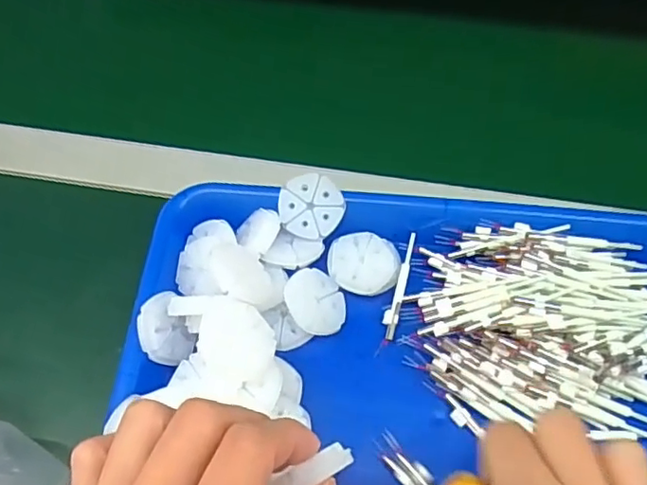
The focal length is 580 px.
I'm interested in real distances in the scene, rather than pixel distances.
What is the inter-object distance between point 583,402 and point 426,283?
0.101 metres

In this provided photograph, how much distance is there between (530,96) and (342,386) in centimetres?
52.0

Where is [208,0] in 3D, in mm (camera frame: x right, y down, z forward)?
(-137, -289, 690)

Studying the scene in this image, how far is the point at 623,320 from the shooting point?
1.029ft

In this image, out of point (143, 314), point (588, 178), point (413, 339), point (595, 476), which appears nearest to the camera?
point (595, 476)

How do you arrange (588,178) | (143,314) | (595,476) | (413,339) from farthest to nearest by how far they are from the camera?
1. (588,178)
2. (413,339)
3. (143,314)
4. (595,476)

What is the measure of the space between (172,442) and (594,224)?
0.273m

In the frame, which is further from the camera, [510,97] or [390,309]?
[510,97]

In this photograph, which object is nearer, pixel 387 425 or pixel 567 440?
pixel 567 440

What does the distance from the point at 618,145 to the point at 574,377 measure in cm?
43.0

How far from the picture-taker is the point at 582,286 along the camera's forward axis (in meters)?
0.334

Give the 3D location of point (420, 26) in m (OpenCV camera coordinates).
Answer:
(0.120, -0.270, 0.739)

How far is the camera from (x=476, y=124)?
0.739 metres

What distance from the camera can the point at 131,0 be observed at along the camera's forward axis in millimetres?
635

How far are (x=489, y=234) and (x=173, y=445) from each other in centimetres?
23.2

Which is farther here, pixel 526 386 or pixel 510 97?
pixel 510 97

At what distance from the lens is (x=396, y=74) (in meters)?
0.755

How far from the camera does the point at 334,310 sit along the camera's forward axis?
32.9cm

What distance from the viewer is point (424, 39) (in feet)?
2.418

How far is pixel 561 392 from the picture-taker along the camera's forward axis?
0.304 meters

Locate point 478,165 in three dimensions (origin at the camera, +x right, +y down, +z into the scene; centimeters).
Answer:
(19.4, -9.7, 74.3)

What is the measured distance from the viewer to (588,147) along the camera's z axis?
0.674 m

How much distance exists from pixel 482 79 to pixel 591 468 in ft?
1.913
